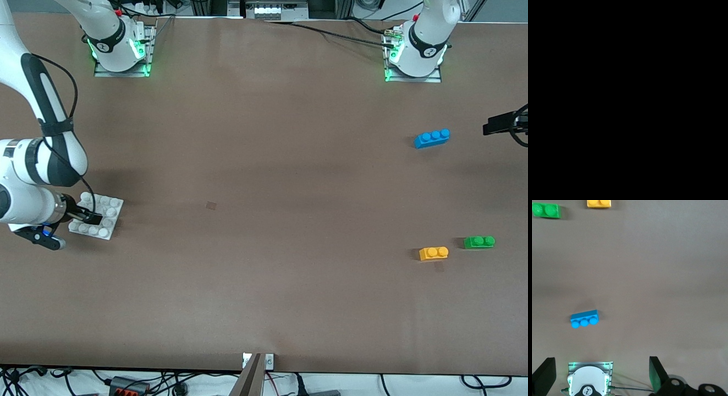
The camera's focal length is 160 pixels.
- end effector to the green brick near x=546, y=210 axial: 10.0 in.
- planar end effector move to the green brick near x=546, y=210: 6.2 in left and 10.4 in up.
